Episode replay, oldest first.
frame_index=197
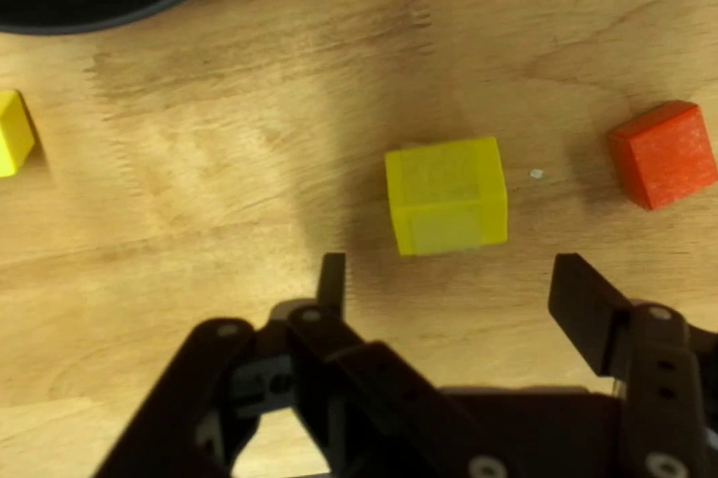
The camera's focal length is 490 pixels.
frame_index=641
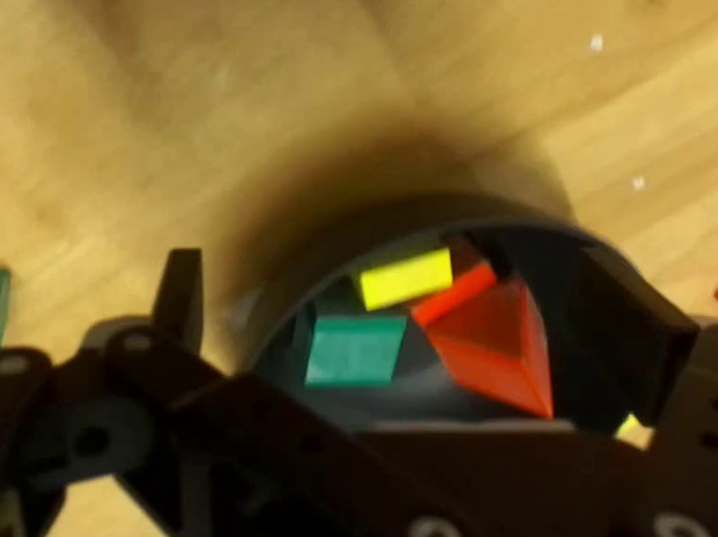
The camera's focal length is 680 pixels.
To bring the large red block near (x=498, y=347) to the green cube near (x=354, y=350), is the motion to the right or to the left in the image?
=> Left.
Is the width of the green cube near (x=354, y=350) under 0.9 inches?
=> No.
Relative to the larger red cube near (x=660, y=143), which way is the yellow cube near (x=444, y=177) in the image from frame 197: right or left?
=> Left.
